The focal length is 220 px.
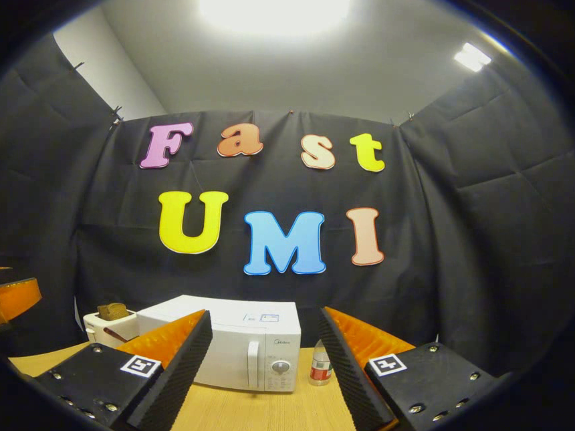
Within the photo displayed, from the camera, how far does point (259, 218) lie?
935 mm

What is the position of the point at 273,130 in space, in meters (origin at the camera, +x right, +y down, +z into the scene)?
(-0.069, -0.531, 1.094)

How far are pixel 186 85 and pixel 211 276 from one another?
7.398 feet

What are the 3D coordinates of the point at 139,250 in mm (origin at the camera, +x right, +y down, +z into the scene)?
(-676, 181, 800)

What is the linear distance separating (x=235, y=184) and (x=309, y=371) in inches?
36.42

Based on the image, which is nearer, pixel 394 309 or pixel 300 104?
pixel 394 309

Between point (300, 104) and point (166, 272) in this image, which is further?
point (300, 104)

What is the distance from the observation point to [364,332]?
0.10 metres

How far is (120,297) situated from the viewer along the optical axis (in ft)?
2.35

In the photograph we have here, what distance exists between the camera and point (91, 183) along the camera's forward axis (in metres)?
0.80

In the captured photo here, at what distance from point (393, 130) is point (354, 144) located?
1.254ft

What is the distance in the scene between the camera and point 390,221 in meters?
0.99

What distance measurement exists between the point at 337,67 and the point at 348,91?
0.37 meters

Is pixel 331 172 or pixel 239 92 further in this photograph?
pixel 239 92

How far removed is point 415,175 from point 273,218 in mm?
814

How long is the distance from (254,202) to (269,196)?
0.245ft

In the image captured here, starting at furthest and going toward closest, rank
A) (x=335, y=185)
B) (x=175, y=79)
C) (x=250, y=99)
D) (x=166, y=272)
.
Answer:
(x=250, y=99) → (x=175, y=79) → (x=335, y=185) → (x=166, y=272)

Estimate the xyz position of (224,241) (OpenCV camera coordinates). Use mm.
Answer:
(-270, 128, 890)

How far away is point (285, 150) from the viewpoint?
3.479 feet

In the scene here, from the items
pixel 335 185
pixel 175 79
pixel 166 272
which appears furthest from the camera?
pixel 175 79

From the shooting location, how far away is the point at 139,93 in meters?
1.49

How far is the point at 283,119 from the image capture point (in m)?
1.14

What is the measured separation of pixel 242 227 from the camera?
3.010 ft
